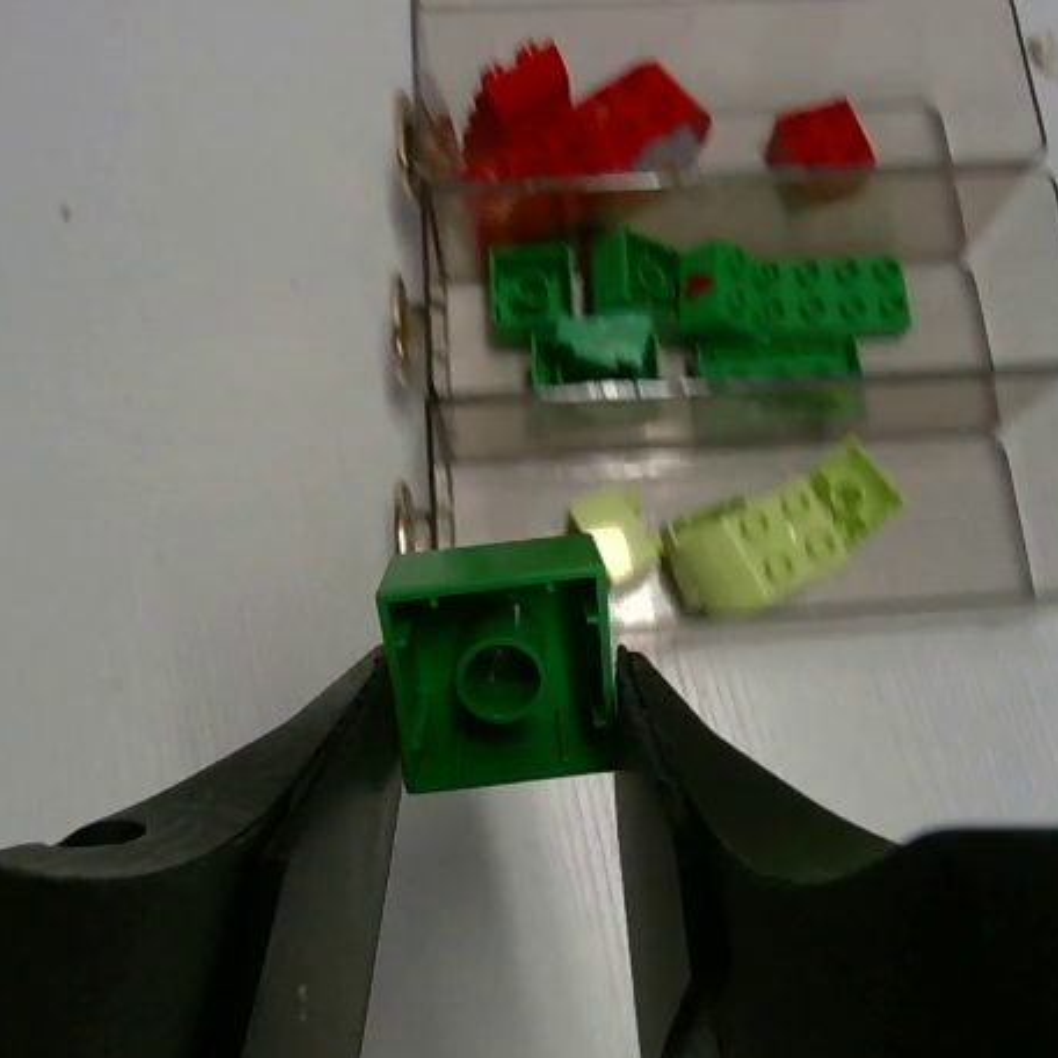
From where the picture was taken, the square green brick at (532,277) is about 35 centimetres away.
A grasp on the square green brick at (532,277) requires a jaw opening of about 3 centimetres.
